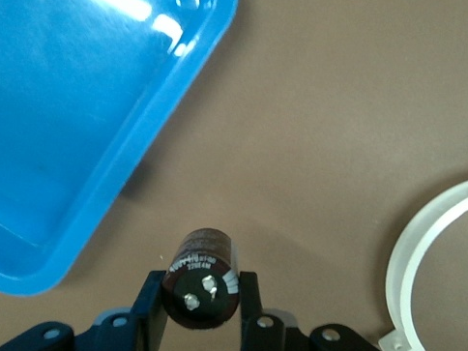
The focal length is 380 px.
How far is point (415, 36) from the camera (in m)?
0.248
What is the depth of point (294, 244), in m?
0.278
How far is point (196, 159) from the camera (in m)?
0.264
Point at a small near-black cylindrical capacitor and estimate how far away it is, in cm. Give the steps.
Position in the image: (199, 282)
Opposite edges: (163, 278), (237, 278)
Size in pixels = 237 - 163 = 74 px
Actual size ≈ 2.8 cm
Depth = focal length × actual size / size in pixels = 380 × 2.8 / 74 = 14.4 cm
